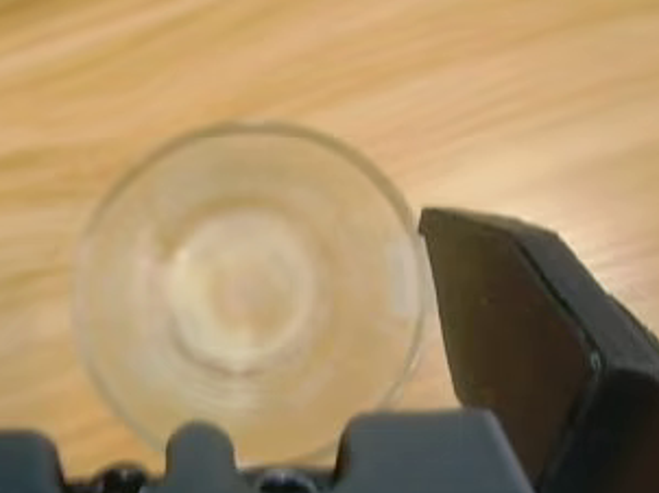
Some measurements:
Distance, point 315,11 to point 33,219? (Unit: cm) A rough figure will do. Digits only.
11
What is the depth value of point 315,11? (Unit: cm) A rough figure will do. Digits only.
21
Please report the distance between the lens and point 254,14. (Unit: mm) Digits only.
212
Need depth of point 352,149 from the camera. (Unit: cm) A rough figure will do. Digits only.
21
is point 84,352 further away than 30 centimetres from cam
No.
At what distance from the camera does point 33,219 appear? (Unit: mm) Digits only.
201
